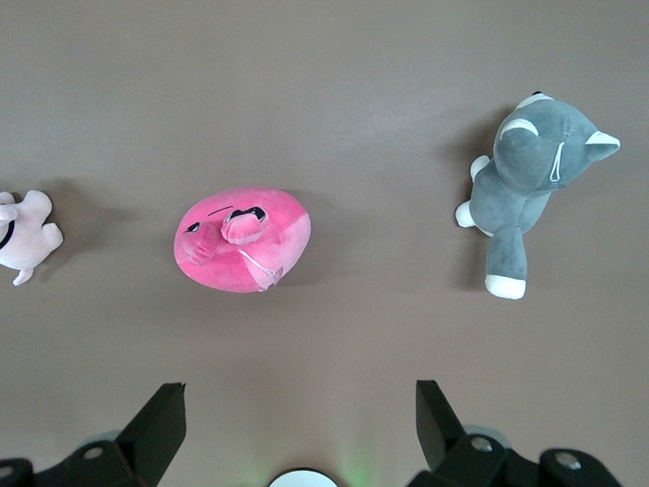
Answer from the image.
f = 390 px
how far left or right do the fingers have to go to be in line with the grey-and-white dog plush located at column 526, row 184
27 centimetres to the right

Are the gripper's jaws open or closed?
Open, spread wide apart

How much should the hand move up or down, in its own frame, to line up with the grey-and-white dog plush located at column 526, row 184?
10 centimetres up

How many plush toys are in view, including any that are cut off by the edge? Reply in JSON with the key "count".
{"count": 3}

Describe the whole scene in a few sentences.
Soft toys lie spread out on a plain greyish surface: a white one cut off at the left edge, a round pink one near the middle, and a grey-and-white animal on the right. Black gripper parts reach in from the bottom corners, with a bright white rounded shape between them at the bottom edge.

